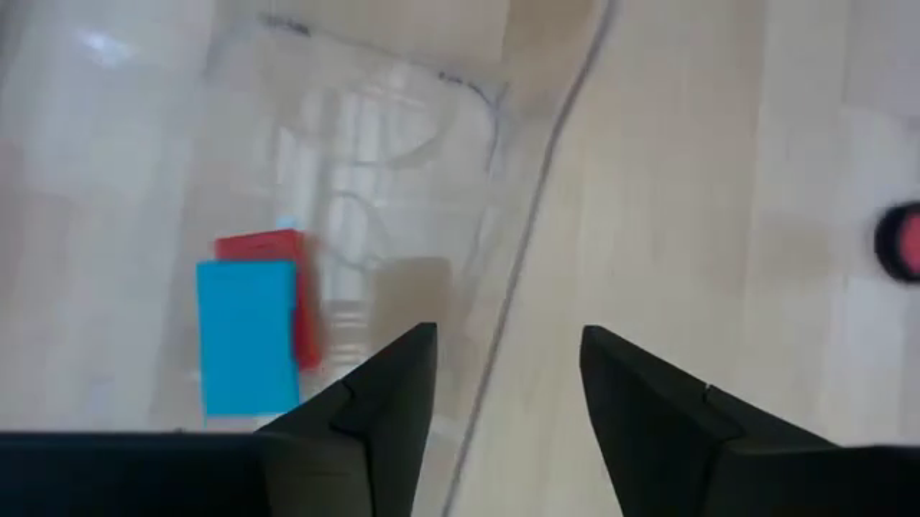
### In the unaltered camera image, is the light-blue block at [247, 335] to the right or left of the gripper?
left

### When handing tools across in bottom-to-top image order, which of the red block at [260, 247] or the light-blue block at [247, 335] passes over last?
the red block

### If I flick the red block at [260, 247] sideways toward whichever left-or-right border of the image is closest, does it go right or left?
left

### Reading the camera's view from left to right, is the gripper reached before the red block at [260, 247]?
no

